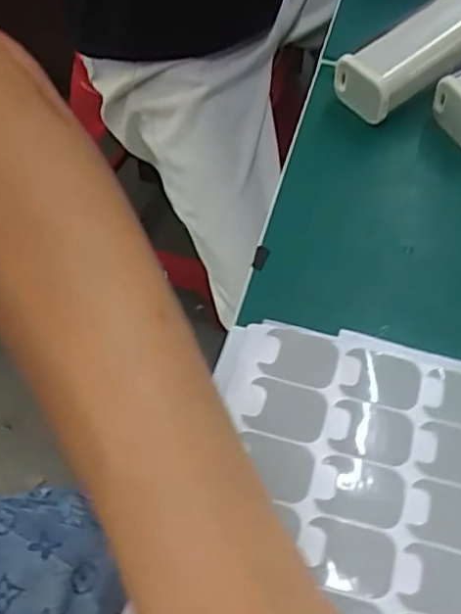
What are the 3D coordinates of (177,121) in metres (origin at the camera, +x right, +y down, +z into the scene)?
(-0.060, -0.213, 0.739)

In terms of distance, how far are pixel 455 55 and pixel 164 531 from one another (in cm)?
33.1

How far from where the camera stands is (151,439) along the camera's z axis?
15.5cm

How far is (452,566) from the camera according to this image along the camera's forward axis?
214 millimetres

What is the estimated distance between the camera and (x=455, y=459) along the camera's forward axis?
24.0cm

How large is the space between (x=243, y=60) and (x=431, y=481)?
2.072 ft

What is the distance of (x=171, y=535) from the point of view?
0.466ft

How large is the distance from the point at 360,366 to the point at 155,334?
0.123 m

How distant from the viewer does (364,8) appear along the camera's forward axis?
0.563m

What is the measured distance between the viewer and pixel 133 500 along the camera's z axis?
0.146 m

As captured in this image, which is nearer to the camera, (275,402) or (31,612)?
(275,402)

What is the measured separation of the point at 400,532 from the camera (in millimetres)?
222

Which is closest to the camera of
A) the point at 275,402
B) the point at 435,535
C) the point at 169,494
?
the point at 169,494

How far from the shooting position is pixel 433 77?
0.359 metres

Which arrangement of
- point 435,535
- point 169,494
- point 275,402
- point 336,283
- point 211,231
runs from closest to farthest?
point 169,494, point 435,535, point 275,402, point 336,283, point 211,231

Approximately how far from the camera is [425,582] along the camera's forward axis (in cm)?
21.2

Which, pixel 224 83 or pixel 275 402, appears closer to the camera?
pixel 275 402

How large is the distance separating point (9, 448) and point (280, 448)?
0.900 metres

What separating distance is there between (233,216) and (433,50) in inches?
15.29

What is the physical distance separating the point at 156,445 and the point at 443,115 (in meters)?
0.282

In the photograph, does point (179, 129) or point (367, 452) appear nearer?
point (367, 452)

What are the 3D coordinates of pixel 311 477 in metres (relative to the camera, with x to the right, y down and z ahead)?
(0.032, 0.068, 0.235)

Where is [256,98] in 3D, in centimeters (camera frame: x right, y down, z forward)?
(3.2, -24.3, 74.5)
